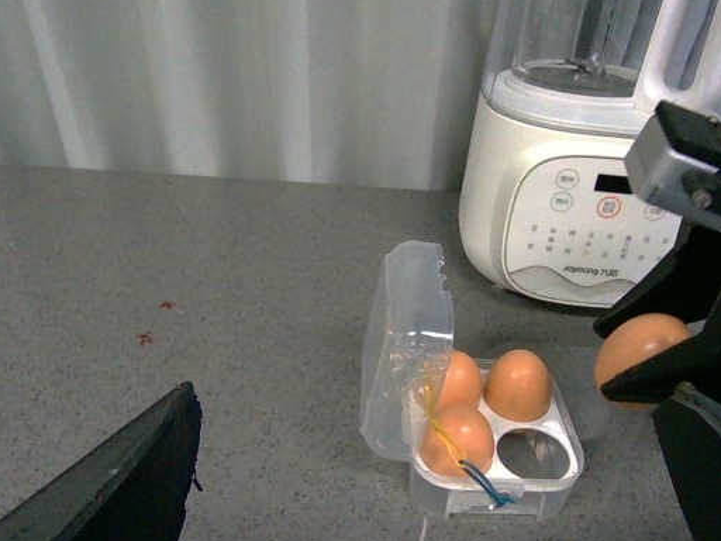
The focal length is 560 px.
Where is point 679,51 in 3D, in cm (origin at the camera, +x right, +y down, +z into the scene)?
(24.6, -16.9, 42.7)

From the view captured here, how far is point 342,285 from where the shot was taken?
53.5cm

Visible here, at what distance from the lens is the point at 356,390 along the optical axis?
0.409 m

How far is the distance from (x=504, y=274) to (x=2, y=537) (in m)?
0.446

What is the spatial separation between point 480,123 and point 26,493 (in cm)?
42.2

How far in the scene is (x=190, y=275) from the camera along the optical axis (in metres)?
0.539

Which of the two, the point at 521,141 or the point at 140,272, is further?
the point at 140,272

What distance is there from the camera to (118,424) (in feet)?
1.219

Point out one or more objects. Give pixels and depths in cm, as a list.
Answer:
- white appliance (576, 207): 43.5 cm
- box (555, 462): 31.5 cm
- egg (641, 350): 25.3 cm

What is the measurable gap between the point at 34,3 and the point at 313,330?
1.662ft

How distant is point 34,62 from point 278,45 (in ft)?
0.959

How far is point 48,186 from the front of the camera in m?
0.719

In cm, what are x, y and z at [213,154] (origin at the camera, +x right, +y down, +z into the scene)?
(-18.3, -14.5, 71.1)

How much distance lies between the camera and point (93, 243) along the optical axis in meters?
0.588

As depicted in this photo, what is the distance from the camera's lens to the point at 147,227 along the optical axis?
0.628 meters

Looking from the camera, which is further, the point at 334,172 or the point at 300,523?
the point at 334,172

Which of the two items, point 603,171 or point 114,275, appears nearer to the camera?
point 603,171

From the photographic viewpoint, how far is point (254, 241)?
609mm
